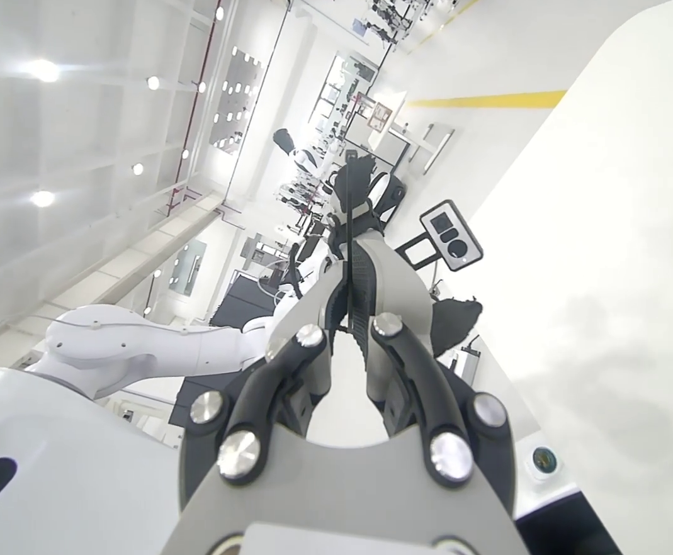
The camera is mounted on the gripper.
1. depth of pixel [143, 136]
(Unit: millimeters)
5625
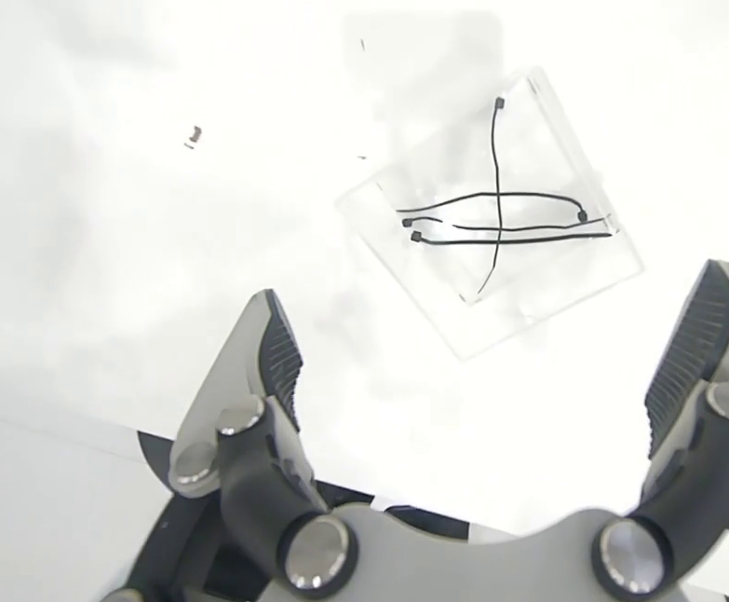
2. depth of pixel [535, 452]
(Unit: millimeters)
267
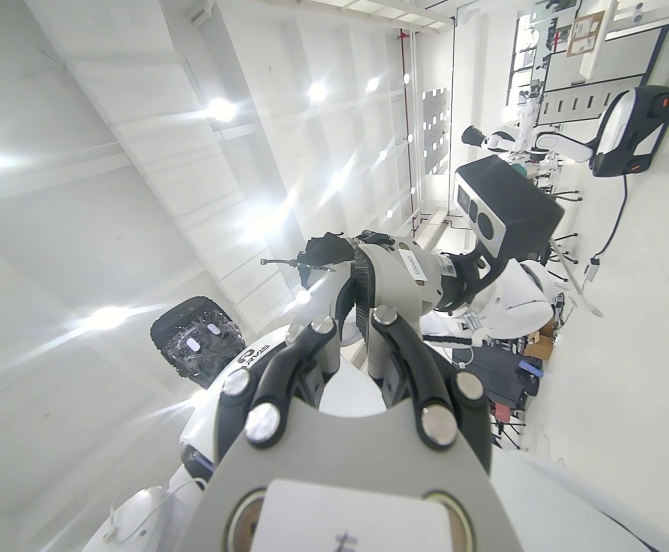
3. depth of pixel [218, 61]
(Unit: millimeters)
4155
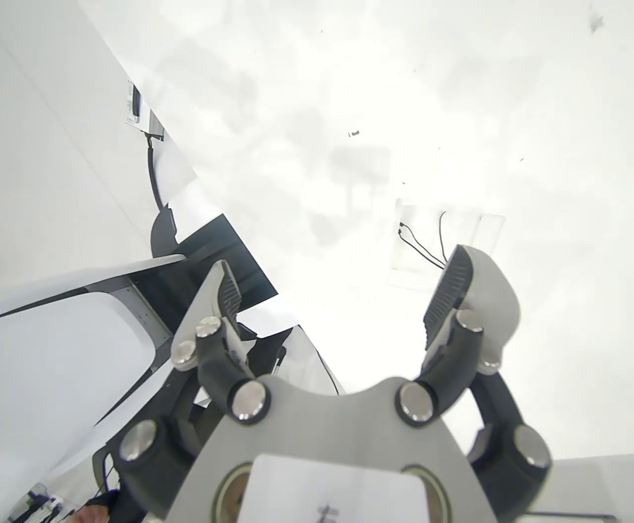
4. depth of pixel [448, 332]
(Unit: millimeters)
71
